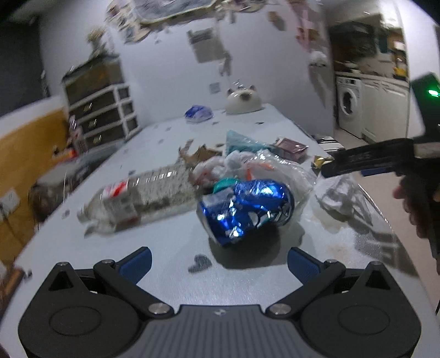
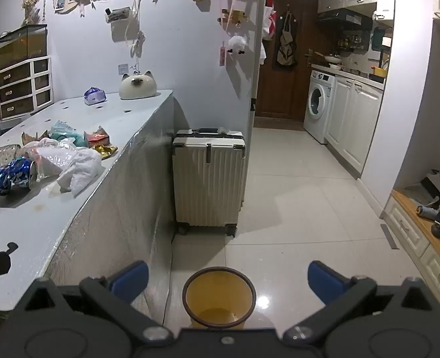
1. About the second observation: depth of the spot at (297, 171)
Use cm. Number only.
210.9
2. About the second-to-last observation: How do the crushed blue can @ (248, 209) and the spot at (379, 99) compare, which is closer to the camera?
crushed blue can @ (248, 209)
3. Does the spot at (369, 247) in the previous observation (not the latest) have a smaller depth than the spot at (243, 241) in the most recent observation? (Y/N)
Y
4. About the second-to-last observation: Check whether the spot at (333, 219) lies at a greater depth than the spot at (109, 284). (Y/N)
Y
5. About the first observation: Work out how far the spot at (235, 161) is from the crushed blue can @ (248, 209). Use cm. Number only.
14.7
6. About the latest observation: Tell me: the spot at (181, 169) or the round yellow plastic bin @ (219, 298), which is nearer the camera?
round yellow plastic bin @ (219, 298)
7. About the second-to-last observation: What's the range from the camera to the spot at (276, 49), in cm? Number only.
83.1
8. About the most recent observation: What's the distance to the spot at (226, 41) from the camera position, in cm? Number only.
108.6
